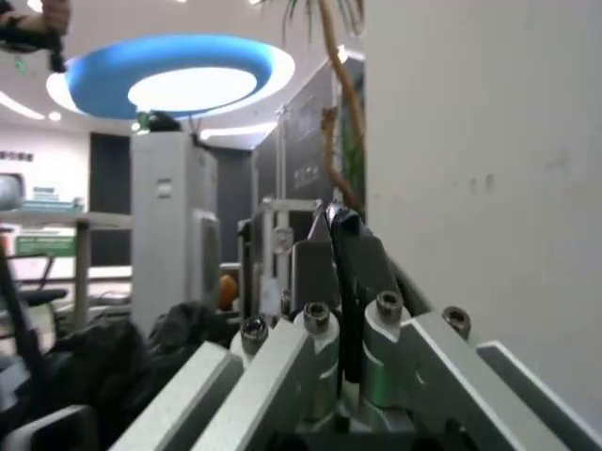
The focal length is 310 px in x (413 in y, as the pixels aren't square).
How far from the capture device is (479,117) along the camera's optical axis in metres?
0.510

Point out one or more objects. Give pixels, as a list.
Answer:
- bag (350,272)

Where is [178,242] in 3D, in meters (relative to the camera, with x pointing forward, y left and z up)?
(1.524, 0.598, -0.060)

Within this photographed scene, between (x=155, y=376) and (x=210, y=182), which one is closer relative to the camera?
(x=155, y=376)

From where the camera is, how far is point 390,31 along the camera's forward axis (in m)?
0.707

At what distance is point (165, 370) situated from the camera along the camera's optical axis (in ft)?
2.585

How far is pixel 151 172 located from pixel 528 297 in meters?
1.567

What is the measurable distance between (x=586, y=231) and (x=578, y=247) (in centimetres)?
1.7

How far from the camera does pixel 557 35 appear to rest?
0.411 m

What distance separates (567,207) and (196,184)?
1.577 metres

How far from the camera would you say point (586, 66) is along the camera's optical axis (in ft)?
1.253

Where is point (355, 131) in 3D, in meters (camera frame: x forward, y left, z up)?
(1.340, -0.249, 0.314)

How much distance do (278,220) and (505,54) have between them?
84.7cm

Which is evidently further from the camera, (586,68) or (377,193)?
(377,193)

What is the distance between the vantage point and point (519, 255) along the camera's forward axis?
448mm

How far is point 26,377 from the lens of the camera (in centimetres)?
68.6

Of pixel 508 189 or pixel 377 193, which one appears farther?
pixel 377 193

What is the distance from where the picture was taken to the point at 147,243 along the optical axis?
1.528 m
